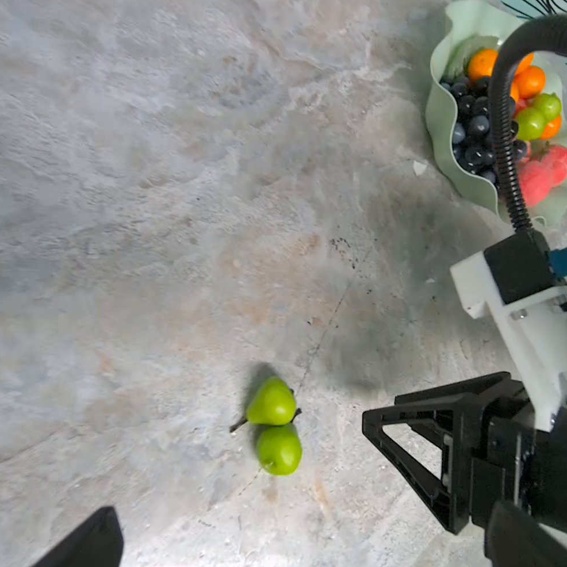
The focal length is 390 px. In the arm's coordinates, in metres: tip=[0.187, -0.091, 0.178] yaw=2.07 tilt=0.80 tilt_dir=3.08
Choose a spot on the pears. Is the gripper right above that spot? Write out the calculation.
Pears: pixel (274, 417)
Going straight down, the gripper lands at: (168, 436)
Offset right in the picture ≈ 0.063 m
Offset up in the picture ≈ 0.010 m
Picture right, in the arm's axes = (cos(yaw), sin(yaw)) = (cos(2.07), sin(2.07)) = (-0.479, 0.878)
Picture up, in the arm's axes = (-sin(yaw), cos(yaw)) = (-0.878, -0.479)
Move = offset right × picture right + offset up × picture up = 0.063 × (-0.479, 0.878) + 0.010 × (-0.878, -0.479) = (-0.039, 0.051) m
Target = tip + move = (0.187, -0.091) + (-0.039, 0.051) = (0.148, -0.040) m
Length of the move = √((-0.039)² + 0.051²) = 0.064 m
Lined up (within 0.02 m)? 0.064 ≥ 0.02, so no
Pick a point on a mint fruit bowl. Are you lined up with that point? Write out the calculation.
Mint fruit bowl: pixel (439, 63)
Going straight down, the gripper lands at: (168, 436)
Offset right in the picture ≈ 0.213 m
Offset up in the picture ≈ 0.303 m
Picture right, in the arm's axes = (cos(yaw), sin(yaw)) = (cos(2.07), sin(2.07)) = (-0.479, 0.878)
Picture up, in the arm's axes = (-sin(yaw), cos(yaw)) = (-0.878, -0.479)
Move = offset right × picture right + offset up × picture up = 0.213 × (-0.479, 0.878) + 0.303 × (-0.878, -0.479) = (-0.368, 0.042) m
Target = tip + move = (0.187, -0.091) + (-0.368, 0.042) = (-0.181, -0.049) m
Length of the move = √((-0.368)² + 0.042²) = 0.370 m
Lined up (within 0.02 m)? 0.370 ≥ 0.02, so no
